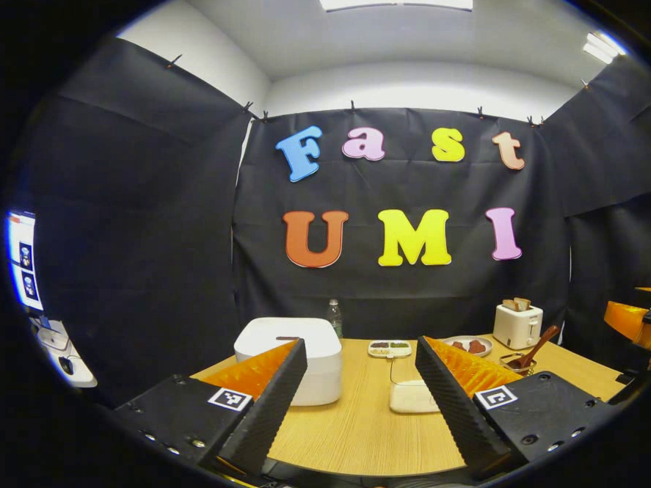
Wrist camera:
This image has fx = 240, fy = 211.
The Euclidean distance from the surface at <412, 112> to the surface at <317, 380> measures 134.9 cm.
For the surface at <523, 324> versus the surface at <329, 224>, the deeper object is the surface at <329, 224>.
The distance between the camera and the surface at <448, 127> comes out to 95.5 cm.
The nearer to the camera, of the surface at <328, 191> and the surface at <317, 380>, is the surface at <317, 380>.
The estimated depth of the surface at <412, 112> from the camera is 101.0 cm.
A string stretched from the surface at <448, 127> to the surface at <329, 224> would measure 85.1 cm.
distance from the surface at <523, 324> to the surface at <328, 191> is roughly 101.2 cm
